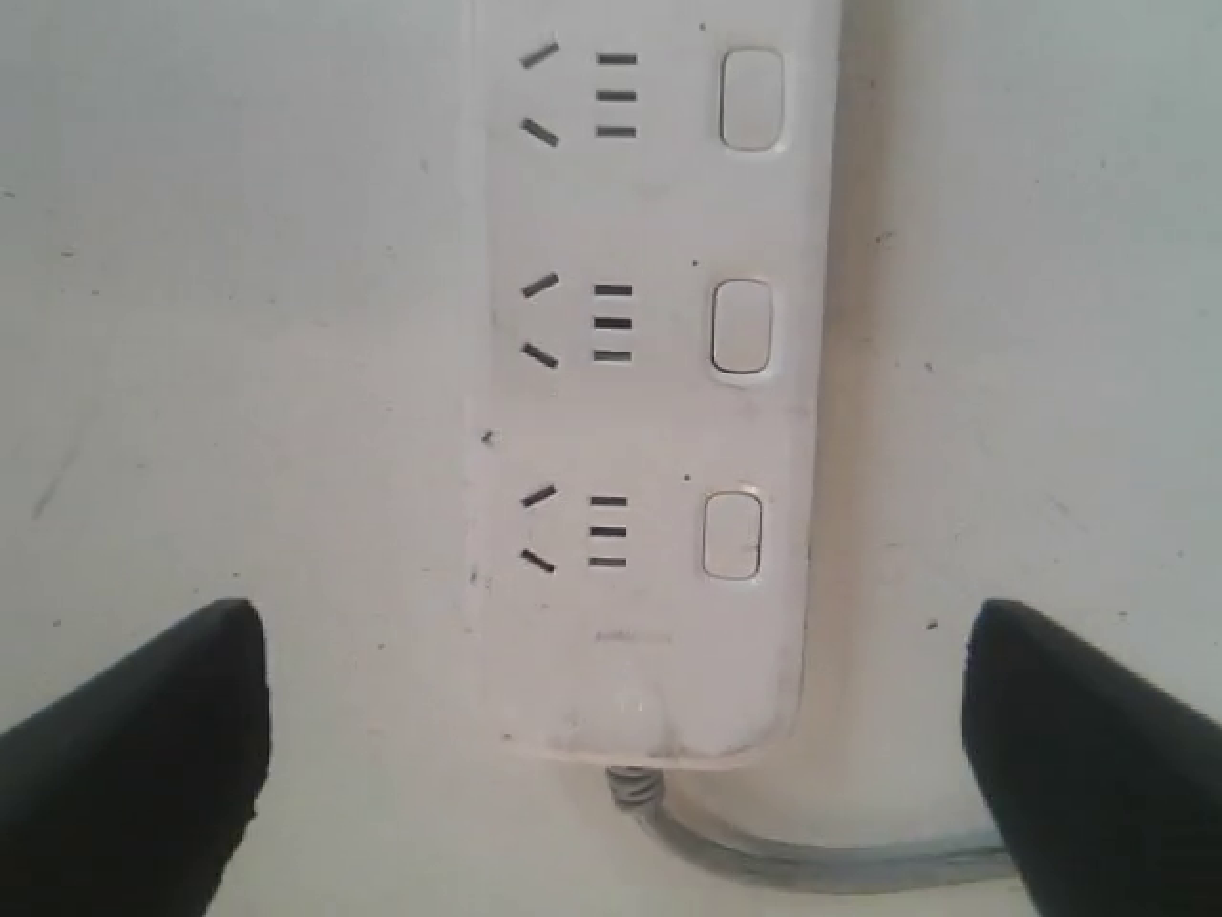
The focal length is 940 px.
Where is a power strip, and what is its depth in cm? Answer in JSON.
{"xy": [650, 633], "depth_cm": 18.7}
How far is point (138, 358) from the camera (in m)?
0.218
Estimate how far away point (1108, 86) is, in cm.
19.4
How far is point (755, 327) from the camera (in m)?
0.179
